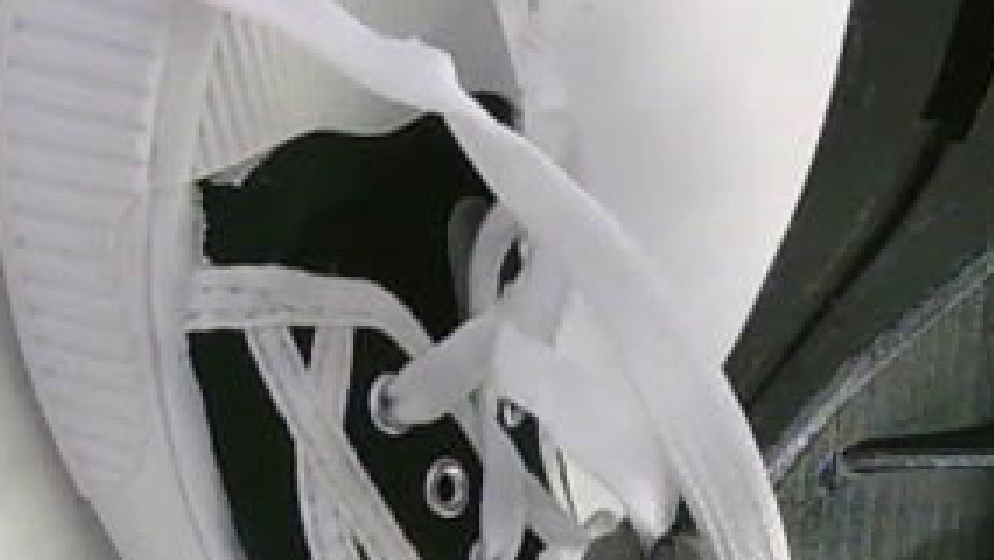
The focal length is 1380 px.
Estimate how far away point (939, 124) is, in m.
0.191
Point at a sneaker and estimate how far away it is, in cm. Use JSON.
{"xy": [295, 232], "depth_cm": 18.5}
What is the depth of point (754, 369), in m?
0.172
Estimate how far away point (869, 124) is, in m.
0.195
